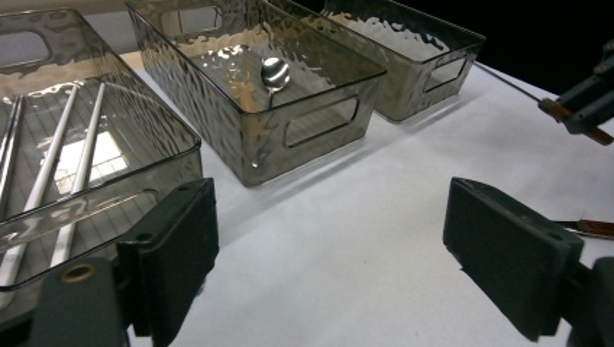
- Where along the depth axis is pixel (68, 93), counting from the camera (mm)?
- Maybe 333mm.
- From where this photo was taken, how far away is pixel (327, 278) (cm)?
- Roughly 21.8cm from the viewpoint.
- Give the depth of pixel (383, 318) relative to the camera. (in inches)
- About 7.9in.
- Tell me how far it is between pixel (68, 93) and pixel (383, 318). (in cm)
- About 37.7cm.
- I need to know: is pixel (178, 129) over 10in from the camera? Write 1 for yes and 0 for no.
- 0
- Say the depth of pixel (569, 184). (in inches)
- The camera is 12.8in from pixel (569, 184).
